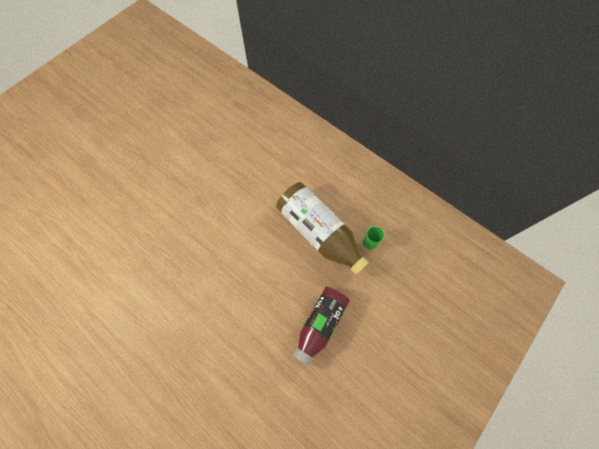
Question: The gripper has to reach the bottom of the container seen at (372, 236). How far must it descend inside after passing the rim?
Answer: 4.4 cm

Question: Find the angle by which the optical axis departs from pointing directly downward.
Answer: 21°

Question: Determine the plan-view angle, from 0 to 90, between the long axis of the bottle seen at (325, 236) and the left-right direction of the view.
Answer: 48°

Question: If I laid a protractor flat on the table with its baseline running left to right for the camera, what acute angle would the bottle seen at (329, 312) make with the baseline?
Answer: 59°

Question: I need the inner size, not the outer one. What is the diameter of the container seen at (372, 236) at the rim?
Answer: 2.8 cm

